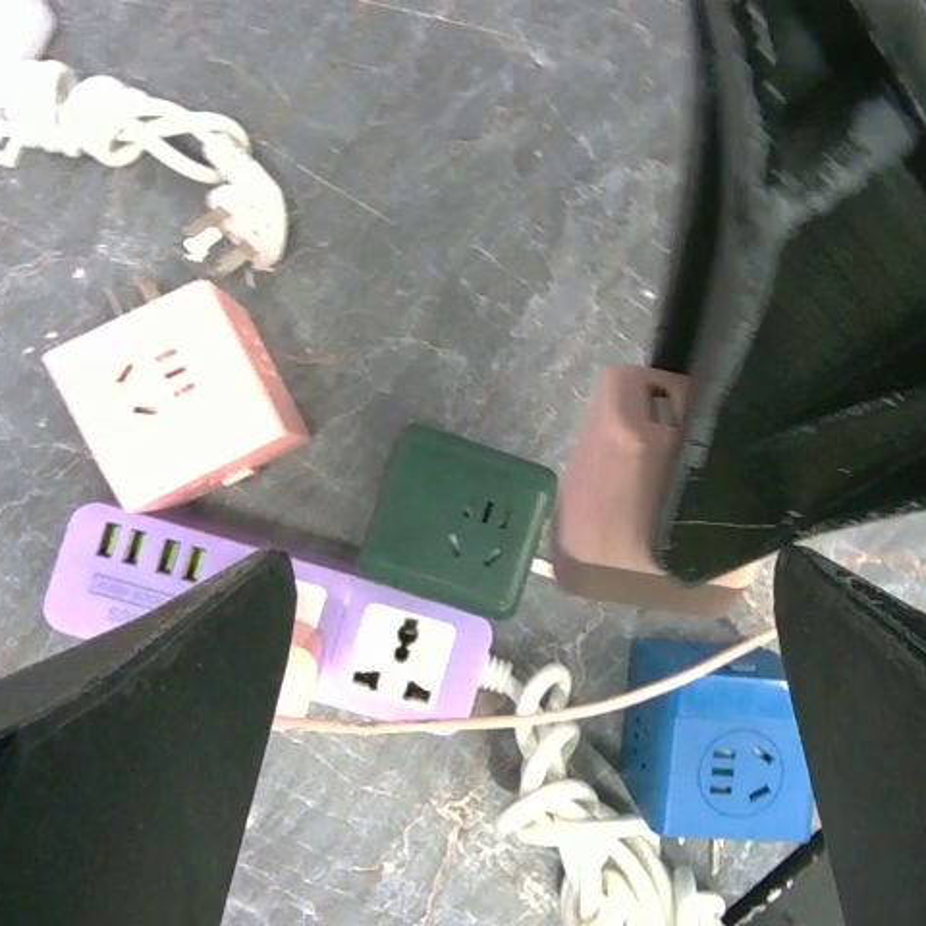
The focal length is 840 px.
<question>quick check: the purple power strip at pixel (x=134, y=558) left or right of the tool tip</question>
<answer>Pretty sure it's left.</answer>
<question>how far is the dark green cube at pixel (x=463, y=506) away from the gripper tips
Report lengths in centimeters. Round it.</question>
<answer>It measures 14 cm.</answer>
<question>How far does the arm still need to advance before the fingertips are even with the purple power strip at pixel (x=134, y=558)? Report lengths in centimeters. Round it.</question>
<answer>About 8 cm, forward only.</answer>
